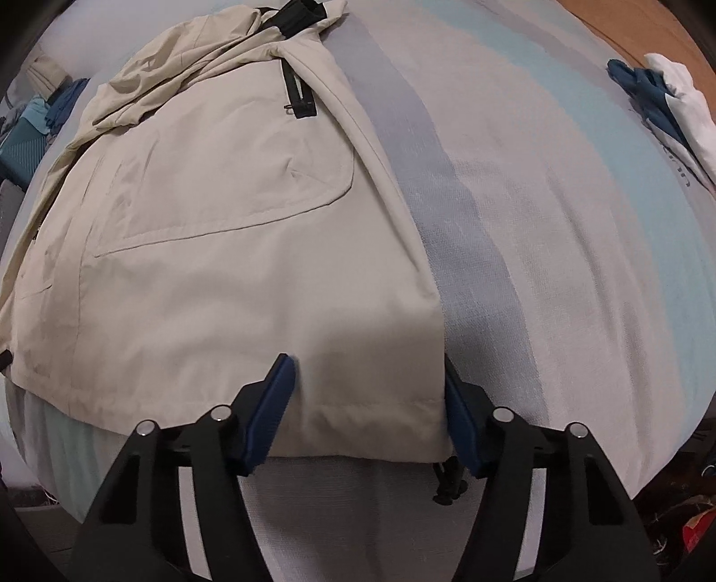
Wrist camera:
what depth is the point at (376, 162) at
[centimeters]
approximately 13cm
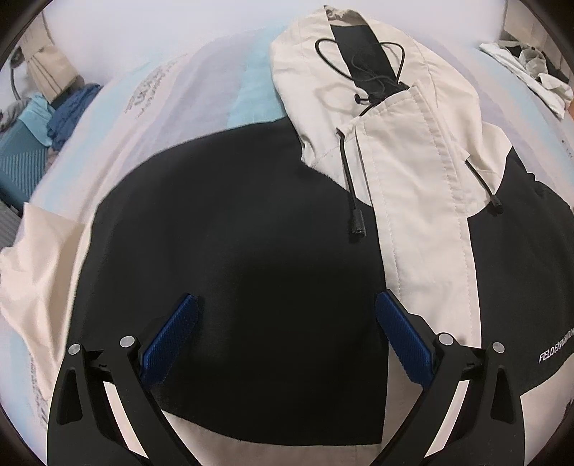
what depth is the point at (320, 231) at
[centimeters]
approximately 11cm
